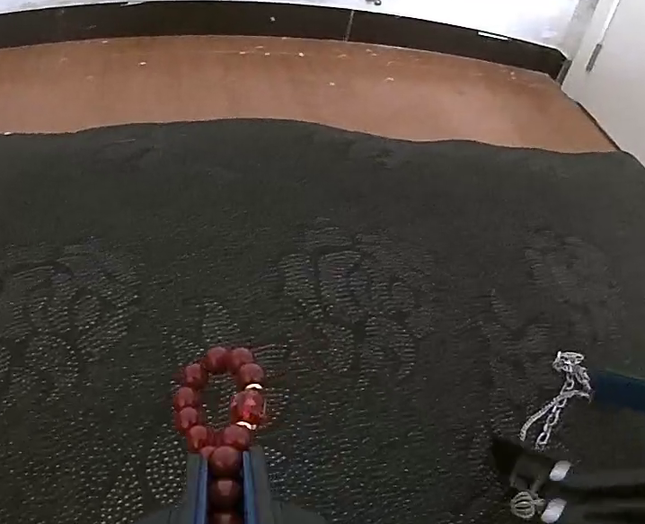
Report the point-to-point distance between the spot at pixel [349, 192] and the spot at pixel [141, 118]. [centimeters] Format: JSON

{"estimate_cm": 89.9}

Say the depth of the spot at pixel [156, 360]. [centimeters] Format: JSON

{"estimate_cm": 23.7}

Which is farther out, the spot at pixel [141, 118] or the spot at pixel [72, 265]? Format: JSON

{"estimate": "spot at pixel [141, 118]"}

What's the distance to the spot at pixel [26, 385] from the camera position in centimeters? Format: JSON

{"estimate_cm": 21.1}

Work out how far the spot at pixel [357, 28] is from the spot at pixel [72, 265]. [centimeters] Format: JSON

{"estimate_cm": 145.8}

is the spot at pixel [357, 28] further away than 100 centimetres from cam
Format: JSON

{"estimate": true}

